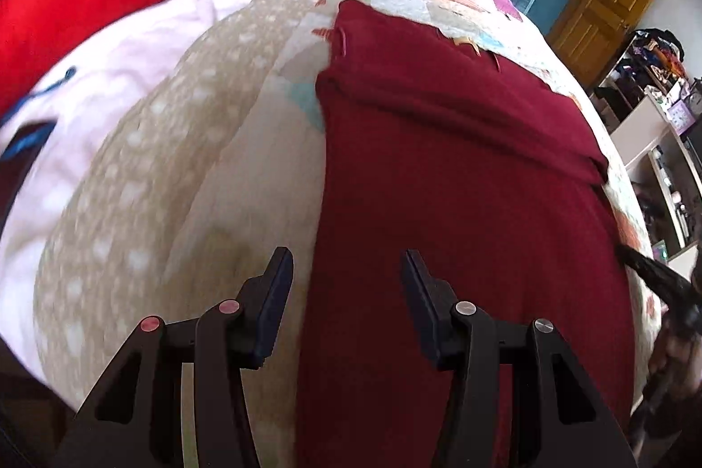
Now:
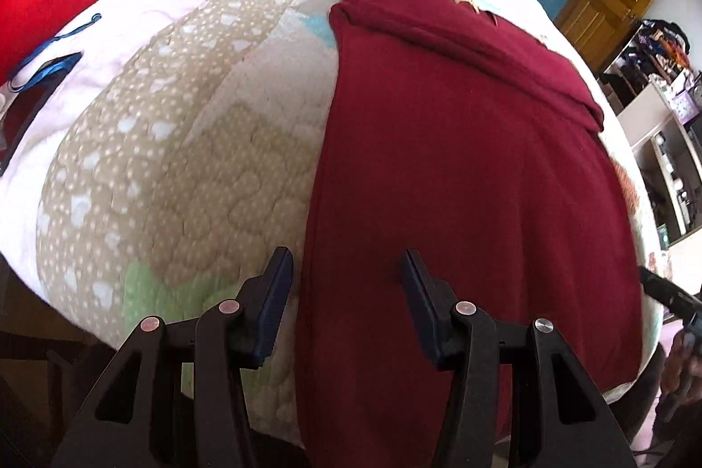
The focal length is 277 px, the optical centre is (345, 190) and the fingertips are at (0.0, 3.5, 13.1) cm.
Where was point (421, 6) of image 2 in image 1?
[417, 61]
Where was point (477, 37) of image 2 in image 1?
[479, 98]
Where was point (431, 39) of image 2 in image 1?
[428, 111]
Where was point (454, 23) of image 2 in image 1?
[454, 81]
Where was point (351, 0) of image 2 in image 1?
[340, 66]
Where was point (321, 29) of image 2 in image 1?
[307, 104]
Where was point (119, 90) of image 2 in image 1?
[90, 195]
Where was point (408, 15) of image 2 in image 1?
[403, 79]
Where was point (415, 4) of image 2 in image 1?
[410, 59]
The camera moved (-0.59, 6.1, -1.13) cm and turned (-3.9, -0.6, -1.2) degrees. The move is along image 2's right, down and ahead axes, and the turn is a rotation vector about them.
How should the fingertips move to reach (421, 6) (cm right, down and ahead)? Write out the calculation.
Same point in image 1: (417, 61)
Lens distortion: too large to triangulate
Depth by eye ≈ 23.3 cm
Right of the camera ≈ 8.0 cm
Down from the camera ≈ -19.1 cm
From the fingertips = (right, down, depth) − fingertips = (8.0, -19.1, 23.3) − (0.0, 3.5, 13.1) = (8.0, -22.6, 10.2) cm
Between the fingers? no
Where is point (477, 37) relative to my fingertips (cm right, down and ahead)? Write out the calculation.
Same point in image 1: (479, 98)
Lens distortion: too large to triangulate
Depth by eye ≈ 22.9 cm
Right of the camera ≈ 13.5 cm
Down from the camera ≈ -15.8 cm
From the fingertips = (right, down, depth) − fingertips = (13.5, -15.8, 22.9) − (0.0, 3.5, 13.1) = (13.5, -19.3, 9.8) cm
Between the fingers? no
